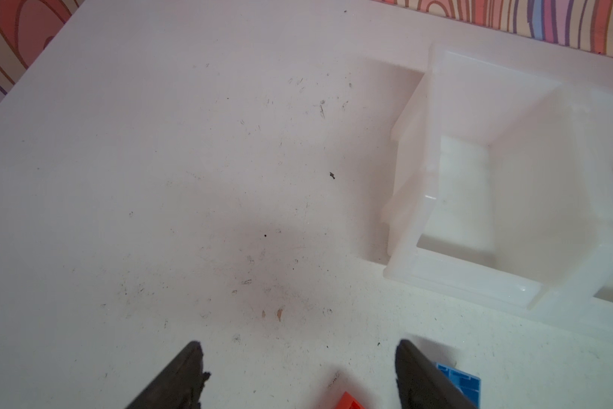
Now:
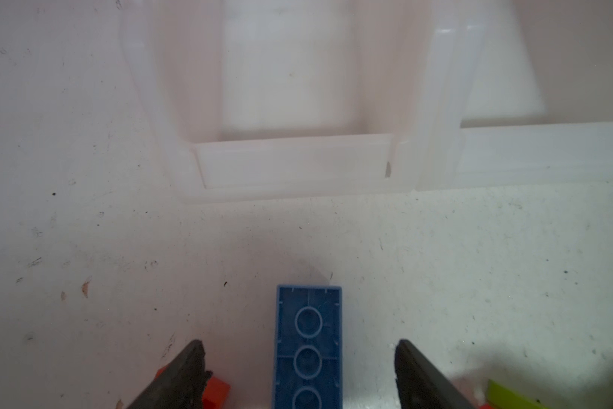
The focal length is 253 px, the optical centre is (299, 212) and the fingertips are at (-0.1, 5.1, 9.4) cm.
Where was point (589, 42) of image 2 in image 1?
out of view
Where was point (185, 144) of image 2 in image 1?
[414, 247]
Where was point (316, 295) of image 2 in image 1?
[459, 378]
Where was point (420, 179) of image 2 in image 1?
[547, 318]
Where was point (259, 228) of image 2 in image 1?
[406, 309]
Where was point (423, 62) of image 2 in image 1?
[585, 257]
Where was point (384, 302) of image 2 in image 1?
[493, 398]
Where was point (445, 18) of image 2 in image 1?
[605, 239]
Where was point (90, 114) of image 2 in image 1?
[295, 185]
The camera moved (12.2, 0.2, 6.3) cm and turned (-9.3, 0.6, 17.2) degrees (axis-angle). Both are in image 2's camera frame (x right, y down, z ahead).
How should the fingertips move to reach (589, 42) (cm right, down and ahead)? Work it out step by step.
Same point in image 1: out of view, so can't triangulate
Depth ~ 13.8 cm
Right of the camera ~ 15.9 cm
Down from the camera ~ -8.7 cm
Offset = (right, down, depth) - fingertips = (15.9, -8.7, 13.8) - (-0.1, 5.1, 9.4) = (16.0, -13.8, 4.4) cm
If I closed now, would that point be between the fingertips? no
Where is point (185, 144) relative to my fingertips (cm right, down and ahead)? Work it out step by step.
Same point in image 1: (414, 247)
Lens distortion: small
Corrected for the turn = (414, 247) rotated by (9.3, -0.6, -17.2) degrees = (410, 171)
Disparity in x = 410 - 185 = 225 px
Pixels from centre = 410 - 299 = 111 px
Depth = (focal length * move right - pixels from centre * move ahead) / disparity = (253 * 12.2 - 111 * 6.3) / 225 = (3086.6 - 699.3) / 225 = 2387.3 / 225 = 10.6 cm
Right of the camera ~ -4.8 cm
Down from the camera ~ -2.6 cm
Offset = (right, down, depth) - fingertips = (-4.8, -2.6, 10.6) - (-0.1, 5.1, 9.4) = (-4.7, -7.7, 1.2) cm
If I closed now, would that point be between the fingertips? no
